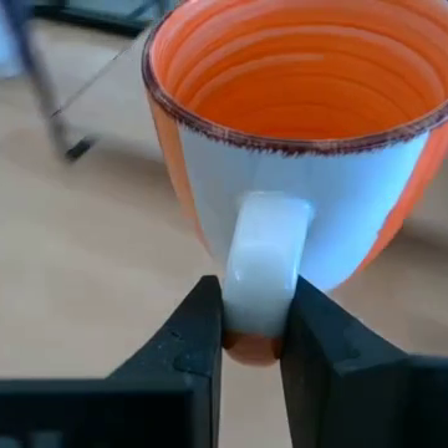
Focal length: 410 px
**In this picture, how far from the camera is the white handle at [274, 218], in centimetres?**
about 9.3 centimetres

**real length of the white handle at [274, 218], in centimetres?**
about 3.3 centimetres

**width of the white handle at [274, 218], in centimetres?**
about 1.6 centimetres

